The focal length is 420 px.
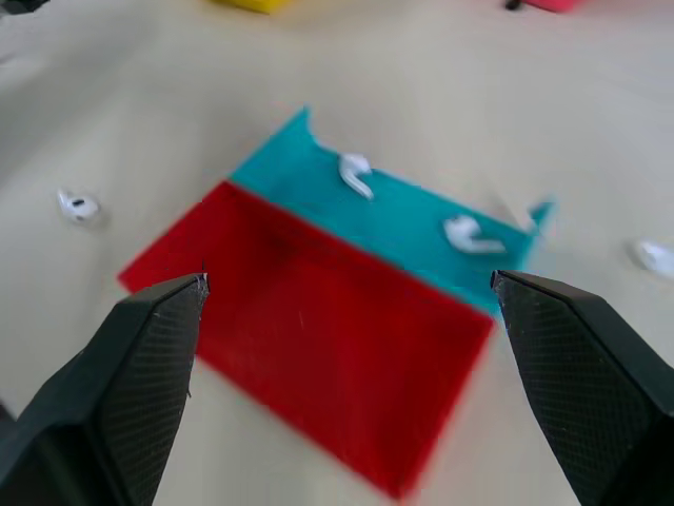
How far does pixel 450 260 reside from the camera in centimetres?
21.5

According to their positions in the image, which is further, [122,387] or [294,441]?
[294,441]

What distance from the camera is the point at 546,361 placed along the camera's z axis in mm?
80

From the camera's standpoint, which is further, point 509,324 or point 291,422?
point 291,422

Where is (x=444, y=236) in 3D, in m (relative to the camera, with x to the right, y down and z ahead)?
(0.062, -0.008, 0.226)

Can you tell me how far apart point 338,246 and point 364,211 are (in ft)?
0.179

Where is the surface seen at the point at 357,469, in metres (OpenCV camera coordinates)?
(0.010, 0.083, 0.157)

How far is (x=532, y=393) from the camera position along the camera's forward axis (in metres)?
0.086

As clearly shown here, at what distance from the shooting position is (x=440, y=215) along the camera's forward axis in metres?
0.236

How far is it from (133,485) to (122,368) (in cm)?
1.9

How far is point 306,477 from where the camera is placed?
16.1 cm

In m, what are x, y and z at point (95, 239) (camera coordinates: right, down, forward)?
(-0.146, -0.007, 0.254)

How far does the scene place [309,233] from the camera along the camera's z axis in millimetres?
200

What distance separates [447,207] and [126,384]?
208 mm

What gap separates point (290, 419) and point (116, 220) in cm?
17.5

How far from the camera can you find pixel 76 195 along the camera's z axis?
0.280 m

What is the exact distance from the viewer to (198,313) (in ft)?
0.331

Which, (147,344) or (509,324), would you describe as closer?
(147,344)

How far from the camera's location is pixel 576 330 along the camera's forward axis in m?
0.070

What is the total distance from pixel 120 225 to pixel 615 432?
269 mm

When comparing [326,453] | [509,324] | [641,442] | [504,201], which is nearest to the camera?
[641,442]

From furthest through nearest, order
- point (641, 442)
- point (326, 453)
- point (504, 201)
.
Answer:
point (504, 201) → point (326, 453) → point (641, 442)

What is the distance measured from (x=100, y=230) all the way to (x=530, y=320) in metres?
0.255
